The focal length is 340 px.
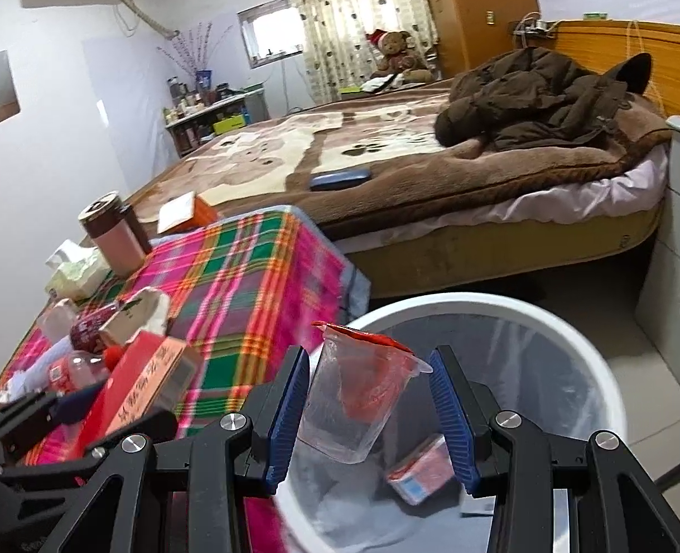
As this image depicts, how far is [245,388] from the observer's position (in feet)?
0.87

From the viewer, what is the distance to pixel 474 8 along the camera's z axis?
1.39m

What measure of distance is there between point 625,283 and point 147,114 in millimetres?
2869

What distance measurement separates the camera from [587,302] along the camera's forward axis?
0.81 metres

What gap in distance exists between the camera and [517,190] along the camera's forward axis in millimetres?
581

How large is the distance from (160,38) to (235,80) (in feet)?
2.67

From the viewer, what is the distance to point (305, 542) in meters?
0.15

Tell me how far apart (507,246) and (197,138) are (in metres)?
2.49

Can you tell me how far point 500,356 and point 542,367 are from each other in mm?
42

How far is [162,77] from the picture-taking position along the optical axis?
2151 millimetres

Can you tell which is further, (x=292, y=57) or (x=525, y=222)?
(x=292, y=57)

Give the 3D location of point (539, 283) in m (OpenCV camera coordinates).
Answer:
(0.607, 0.022, 0.928)

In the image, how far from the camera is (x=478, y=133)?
74.0cm

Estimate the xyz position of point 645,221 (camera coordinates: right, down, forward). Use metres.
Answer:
(0.683, -0.122, 0.540)

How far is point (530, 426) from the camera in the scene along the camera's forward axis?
0.07 meters

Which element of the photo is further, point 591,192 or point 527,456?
point 591,192

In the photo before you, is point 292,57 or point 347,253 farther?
point 292,57
